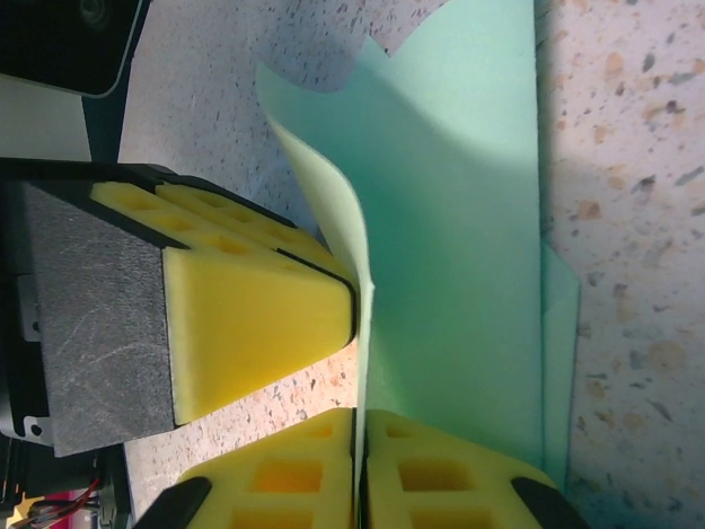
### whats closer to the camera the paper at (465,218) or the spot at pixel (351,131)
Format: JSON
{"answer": "paper at (465,218)"}

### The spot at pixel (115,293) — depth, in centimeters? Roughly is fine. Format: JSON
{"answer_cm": 8}

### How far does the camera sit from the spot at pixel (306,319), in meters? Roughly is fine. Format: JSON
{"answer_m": 0.09}

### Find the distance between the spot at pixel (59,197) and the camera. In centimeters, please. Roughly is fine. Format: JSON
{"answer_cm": 8}

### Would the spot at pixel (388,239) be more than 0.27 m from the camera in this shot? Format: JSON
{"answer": false}

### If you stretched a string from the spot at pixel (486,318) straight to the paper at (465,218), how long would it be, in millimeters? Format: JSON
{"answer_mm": 21}

